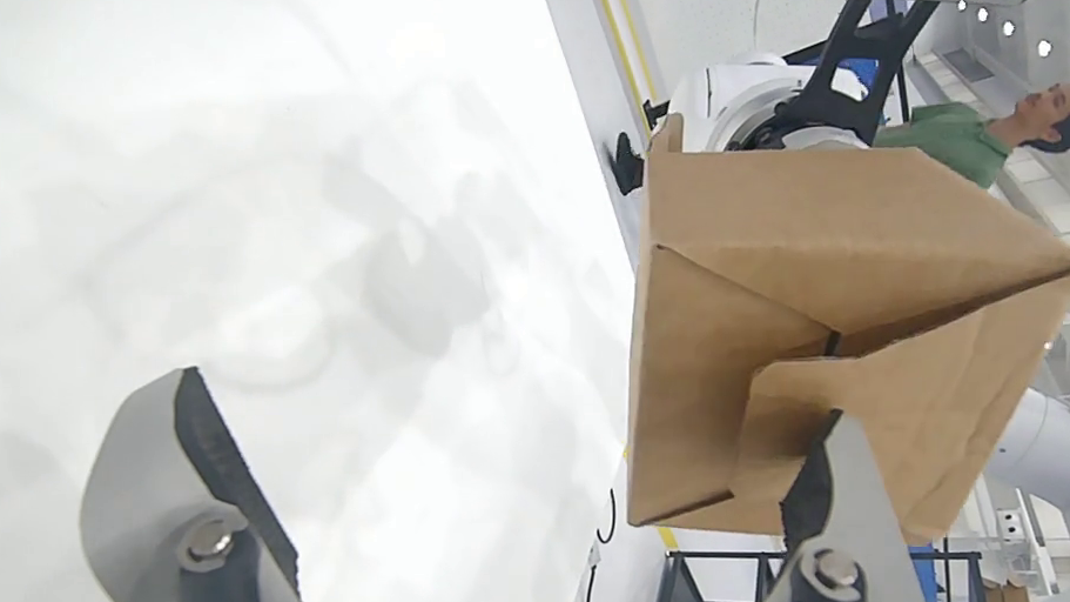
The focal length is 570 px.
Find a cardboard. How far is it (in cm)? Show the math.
Pixel: (802, 285)
Opposite edges: (636, 318), (1042, 352)
Size in pixels = sqrt((1042 - 636)^2 + (352 - 318)^2) = 407 px
Physical size: about 8.4 cm
Depth = focal length * physical size / size in pixels = 570 * 8.4 / 407 = 11.8 cm
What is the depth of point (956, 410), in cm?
12.0
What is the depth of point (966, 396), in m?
0.117
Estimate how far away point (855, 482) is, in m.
0.101
